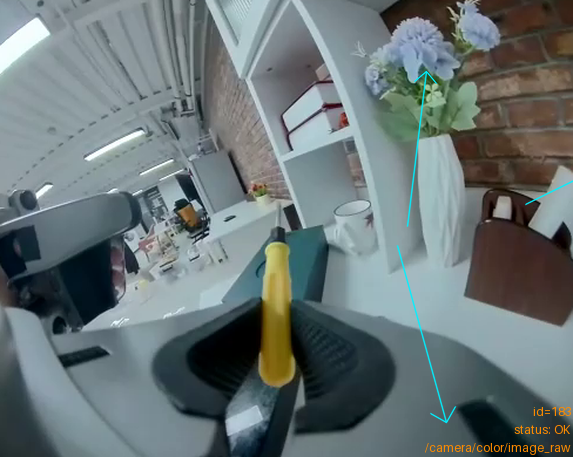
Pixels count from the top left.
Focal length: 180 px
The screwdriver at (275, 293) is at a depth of 11.2 cm.
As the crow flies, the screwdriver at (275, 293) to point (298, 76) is 56.6 cm.
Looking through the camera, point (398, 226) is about 27.9 cm away.
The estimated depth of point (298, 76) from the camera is 40.8 cm.
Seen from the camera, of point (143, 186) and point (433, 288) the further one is point (143, 186).
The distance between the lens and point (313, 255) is 31.8 cm.
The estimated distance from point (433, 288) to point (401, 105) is 26.7 cm.
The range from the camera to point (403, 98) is 16.5 cm.
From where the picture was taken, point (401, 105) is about 17.4 cm away.
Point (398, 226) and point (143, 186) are 428.5 cm apart.
